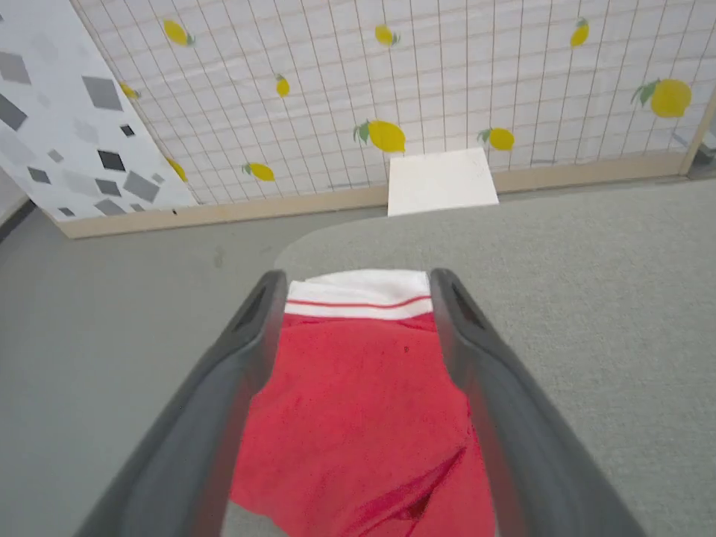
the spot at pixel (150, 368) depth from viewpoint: 79.8 cm
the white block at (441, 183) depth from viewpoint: 77.4 cm
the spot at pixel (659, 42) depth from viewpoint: 64.8 cm
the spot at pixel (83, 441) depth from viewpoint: 71.7 cm
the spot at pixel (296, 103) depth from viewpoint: 77.9 cm
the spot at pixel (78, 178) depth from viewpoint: 97.6 cm
